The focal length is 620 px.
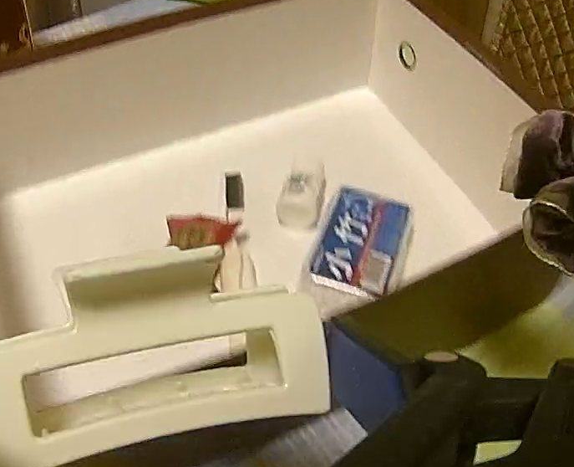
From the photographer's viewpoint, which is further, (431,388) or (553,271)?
(553,271)

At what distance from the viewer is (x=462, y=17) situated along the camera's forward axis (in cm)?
102.9

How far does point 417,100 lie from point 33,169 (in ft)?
0.972

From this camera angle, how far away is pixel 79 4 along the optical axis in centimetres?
140.8

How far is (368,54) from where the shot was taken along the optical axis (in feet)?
1.649

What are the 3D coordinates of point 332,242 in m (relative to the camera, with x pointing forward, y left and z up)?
(0.384, -0.028, -0.006)

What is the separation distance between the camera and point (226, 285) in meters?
0.383

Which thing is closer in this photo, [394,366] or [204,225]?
[394,366]

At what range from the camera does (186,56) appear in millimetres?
417

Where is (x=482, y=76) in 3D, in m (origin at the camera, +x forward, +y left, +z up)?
(0.394, -0.134, 0.100)

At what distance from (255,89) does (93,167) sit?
138mm

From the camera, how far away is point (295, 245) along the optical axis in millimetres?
420

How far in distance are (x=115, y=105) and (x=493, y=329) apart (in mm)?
297

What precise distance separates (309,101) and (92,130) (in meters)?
0.183

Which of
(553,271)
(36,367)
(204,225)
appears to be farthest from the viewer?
(204,225)

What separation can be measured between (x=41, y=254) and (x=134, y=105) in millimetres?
124

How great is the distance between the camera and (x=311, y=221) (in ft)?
1.377

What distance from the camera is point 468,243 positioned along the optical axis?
1.407 ft

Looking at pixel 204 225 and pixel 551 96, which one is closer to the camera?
pixel 204 225

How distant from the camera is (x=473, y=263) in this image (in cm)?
27.7

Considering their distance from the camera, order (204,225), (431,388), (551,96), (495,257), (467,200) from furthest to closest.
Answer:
(551,96)
(467,200)
(204,225)
(495,257)
(431,388)

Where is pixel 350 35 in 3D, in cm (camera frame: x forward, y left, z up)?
(47.8, -5.4, 15.4)

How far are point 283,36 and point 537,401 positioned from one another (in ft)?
1.293
